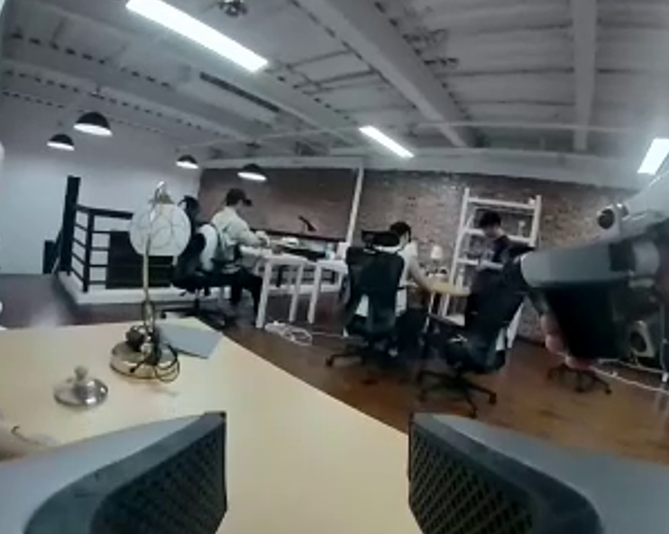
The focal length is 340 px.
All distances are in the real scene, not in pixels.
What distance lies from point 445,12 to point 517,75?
3.718 feet

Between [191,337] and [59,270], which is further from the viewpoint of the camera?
[59,270]

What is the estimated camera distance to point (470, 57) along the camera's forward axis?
9.247ft

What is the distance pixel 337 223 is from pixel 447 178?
1.842m

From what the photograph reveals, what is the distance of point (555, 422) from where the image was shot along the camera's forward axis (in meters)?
2.260

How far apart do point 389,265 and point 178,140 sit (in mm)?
4709

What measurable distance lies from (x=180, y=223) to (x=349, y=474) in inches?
22.83

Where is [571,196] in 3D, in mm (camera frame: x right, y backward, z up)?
(3339, -4233, 977)

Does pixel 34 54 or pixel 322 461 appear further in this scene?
pixel 34 54

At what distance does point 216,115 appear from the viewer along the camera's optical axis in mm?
5108

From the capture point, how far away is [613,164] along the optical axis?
12.516 ft

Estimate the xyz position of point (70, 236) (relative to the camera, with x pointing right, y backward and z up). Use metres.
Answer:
(-3.102, -3.342, 0.351)

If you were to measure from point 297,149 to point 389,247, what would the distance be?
3.455m

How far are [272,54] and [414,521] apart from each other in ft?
13.668

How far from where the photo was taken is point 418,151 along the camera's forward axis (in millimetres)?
4937

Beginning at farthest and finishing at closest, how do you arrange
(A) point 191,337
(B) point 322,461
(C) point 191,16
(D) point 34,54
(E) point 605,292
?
(D) point 34,54 > (C) point 191,16 > (A) point 191,337 > (B) point 322,461 > (E) point 605,292

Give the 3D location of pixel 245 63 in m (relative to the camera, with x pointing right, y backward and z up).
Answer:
(-0.714, -2.483, 1.682)

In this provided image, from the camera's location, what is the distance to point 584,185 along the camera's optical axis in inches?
162.88

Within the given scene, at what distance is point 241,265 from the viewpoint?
323.8 cm

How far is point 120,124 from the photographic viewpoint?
480.3 centimetres

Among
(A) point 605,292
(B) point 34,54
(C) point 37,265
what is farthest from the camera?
(C) point 37,265

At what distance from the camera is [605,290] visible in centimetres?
21.2
